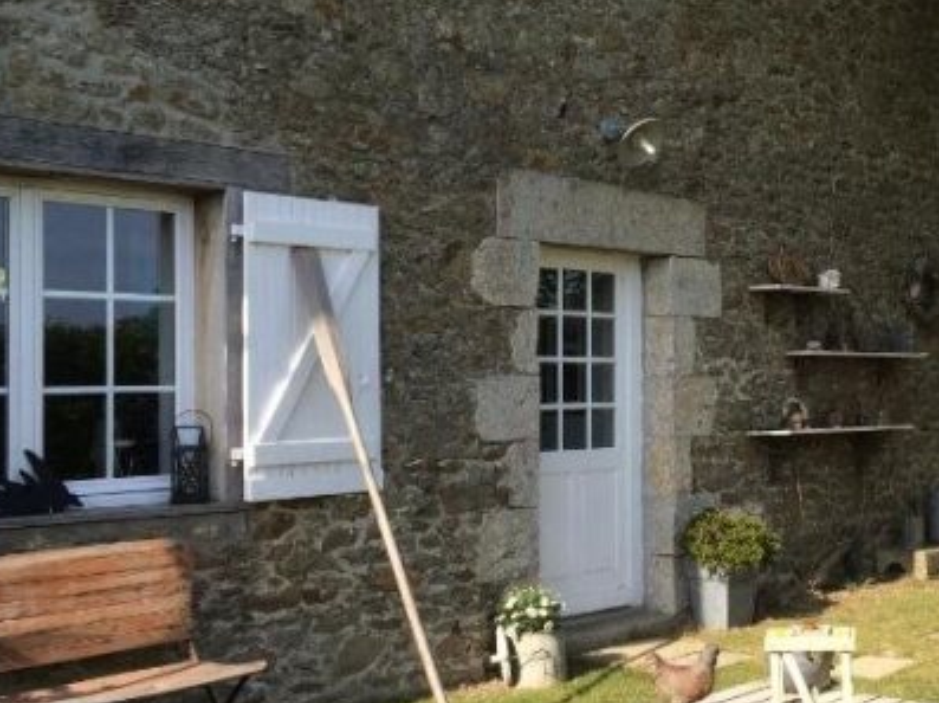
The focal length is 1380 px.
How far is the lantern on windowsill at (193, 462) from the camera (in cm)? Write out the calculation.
Edge pixels: (191, 409), (190, 504)
Physical size ≈ 39.0 cm
Size in pixels = sqrt((191 - 190)^2 + (504 - 409)^2) = 95 px
Distance = focal length * physical size / size in pixels = 1380 * 39.0 / 95 = 566.5 cm
